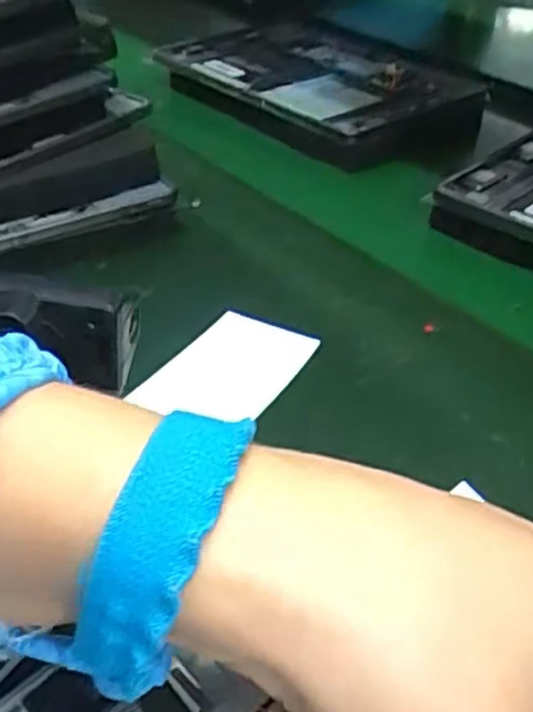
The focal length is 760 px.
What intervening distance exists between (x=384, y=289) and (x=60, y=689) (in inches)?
10.43

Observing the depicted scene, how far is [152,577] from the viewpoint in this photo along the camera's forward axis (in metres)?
0.139

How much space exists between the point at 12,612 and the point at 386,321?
10.39 inches

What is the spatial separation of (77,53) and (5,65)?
48 millimetres

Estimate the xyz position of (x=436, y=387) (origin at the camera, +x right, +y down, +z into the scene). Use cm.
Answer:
(7.9, 1.5, 35.7)

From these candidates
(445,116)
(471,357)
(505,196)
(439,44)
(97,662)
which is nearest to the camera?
(97,662)

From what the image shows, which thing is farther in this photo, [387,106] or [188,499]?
[387,106]

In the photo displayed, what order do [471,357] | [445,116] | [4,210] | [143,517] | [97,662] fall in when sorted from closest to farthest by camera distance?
[143,517] → [97,662] → [471,357] → [4,210] → [445,116]

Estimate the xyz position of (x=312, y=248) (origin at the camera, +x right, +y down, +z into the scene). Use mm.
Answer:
(27, -64, 452)

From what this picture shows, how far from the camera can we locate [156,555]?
0.457ft

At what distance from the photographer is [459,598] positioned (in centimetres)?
15.7

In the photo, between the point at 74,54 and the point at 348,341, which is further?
the point at 74,54

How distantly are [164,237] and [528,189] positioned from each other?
0.235m

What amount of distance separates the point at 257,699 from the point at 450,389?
7.20 inches

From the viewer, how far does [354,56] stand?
72.9 cm

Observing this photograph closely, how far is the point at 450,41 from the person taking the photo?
1066 mm

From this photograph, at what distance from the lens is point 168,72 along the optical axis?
68.9cm

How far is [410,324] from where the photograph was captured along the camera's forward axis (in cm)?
39.0

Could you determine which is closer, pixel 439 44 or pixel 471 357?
pixel 471 357

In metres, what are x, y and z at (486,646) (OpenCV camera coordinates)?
(0.042, 0.056, 0.150)

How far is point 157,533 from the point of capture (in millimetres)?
140

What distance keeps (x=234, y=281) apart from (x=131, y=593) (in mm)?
287

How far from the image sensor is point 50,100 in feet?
1.427
